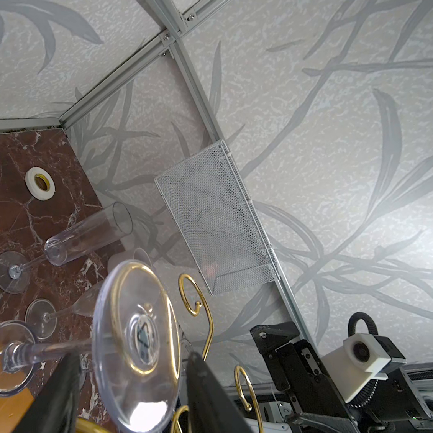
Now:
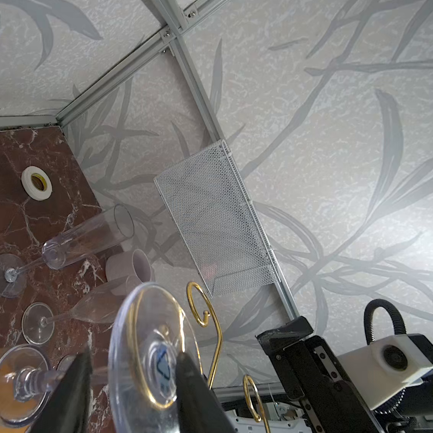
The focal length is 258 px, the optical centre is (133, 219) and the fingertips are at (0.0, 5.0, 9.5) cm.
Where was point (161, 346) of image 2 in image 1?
[141, 319]
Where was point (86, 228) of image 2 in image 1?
[86, 225]
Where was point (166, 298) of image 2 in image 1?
[148, 276]
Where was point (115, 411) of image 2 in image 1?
[98, 377]
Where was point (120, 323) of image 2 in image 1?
[103, 298]
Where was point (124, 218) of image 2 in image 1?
[123, 216]
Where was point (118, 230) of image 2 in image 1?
[118, 227]
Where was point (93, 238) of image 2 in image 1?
[94, 236]
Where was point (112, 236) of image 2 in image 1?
[112, 233]
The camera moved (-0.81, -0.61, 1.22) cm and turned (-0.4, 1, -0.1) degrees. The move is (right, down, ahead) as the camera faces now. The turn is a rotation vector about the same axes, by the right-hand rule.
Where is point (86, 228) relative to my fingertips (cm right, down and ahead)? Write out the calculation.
In image 1: (86, 225)
Lens distortion: small
With the camera's turn undone = (86, 225) rotated by (0.4, -1, 0.1) degrees = (81, 223)
Shift in x = 81 − 86 = -5 px, too small to triangulate
Estimated depth ≈ 34.7 cm
Right of the camera = (x − centre x) × depth / focal length = (86 − 133) × 34.7 / 258 = -6.3 cm
Down from the camera = (y − centre y) × depth / focal length = (228 − 219) × 34.7 / 258 = 1.2 cm
Offset = (right, down, depth) − fingertips = (-6.3, 1.2, 34.7) − (0.0, 5.0, 9.5) = (-6.3, -3.8, 25.2) cm
Would the fingertips close on that exact spot? no
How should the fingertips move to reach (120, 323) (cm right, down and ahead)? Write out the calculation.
In image 1: (103, 298)
Lens distortion: small
With the camera's turn undone = (103, 298) rotated by (0.4, -1, 0.1) degrees = (98, 296)
Shift in y = 296 − 323 = -27 px
Pixels from centre = 296 − 219 = 77 px
Depth = (focal length × move down − pixels from centre × move ahead) / shift = (258 × (-0.61) − 77 × 1.22) / (-27) = (-157.38 − 93.94) / (-27) = -251.32 / (-27) = 9.3 cm
Right of the camera ≈ -0.5 cm
Down from the camera ≈ 3.5 cm
Offset = (right, down, depth) − fingertips = (-0.5, 3.5, 9.3) − (0.0, 5.0, 9.5) = (-0.5, -1.5, -0.2) cm
Would the fingertips close on that exact spot? maybe
